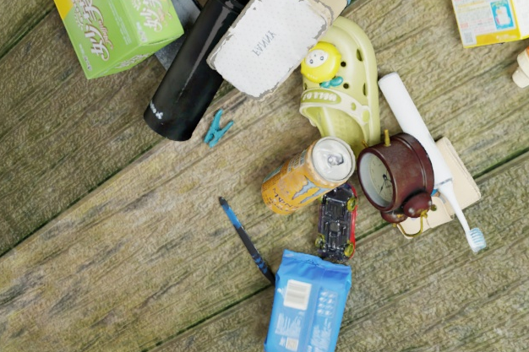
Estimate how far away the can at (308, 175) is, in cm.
92.7
